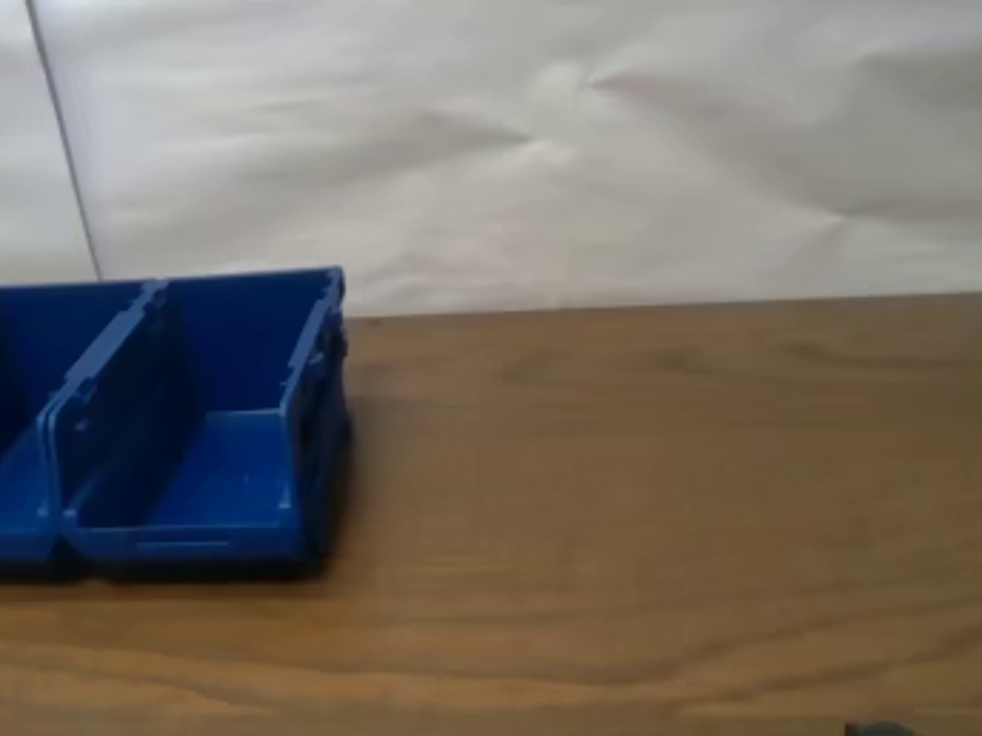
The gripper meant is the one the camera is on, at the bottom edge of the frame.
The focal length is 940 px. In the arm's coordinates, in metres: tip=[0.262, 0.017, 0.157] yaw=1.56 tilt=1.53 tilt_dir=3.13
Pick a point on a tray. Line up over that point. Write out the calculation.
Tray: at (212, 472)
Spot straight below the gripper: below the image
Offset right in the image ~ -0.118 m
Offset up in the image ~ 0.321 m
Image right, in the arm's axes = (cos(yaw), sin(yaw)) = (cos(1.56), sin(1.56)) = (0.011, 1.000)
Image up, in the arm's axes = (-sin(yaw), cos(yaw)) = (-1.000, 0.011)
Move = offset right * image right + offset up * image up = -0.118 * (0.011, 1.000) + 0.321 * (-1.000, 0.011) = (-0.322, -0.114) m
New position = tip + move = (0.262, 0.017) + (-0.322, -0.114) = (-0.060, -0.097) m
Distance to move = sqrt((-0.322)**2 + (-0.114)**2) = 0.342 m
Lined up already (within 0.02 m)? 0.342 >= 0.02, so no
